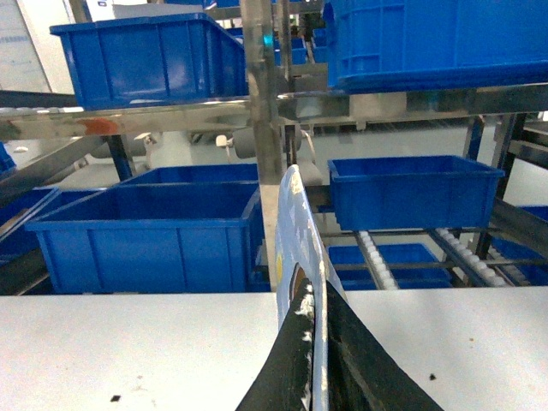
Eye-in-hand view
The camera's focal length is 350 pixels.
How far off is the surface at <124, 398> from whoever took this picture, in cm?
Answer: Around 47.0 cm.
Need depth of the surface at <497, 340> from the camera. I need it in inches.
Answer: Close to 19.9 in.
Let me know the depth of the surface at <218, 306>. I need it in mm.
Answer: Approximately 606 mm.
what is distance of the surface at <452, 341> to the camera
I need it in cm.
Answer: That's 51.3 cm.
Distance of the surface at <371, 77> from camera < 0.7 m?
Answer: Yep.
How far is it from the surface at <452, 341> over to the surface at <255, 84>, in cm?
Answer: Close to 46.8 cm.
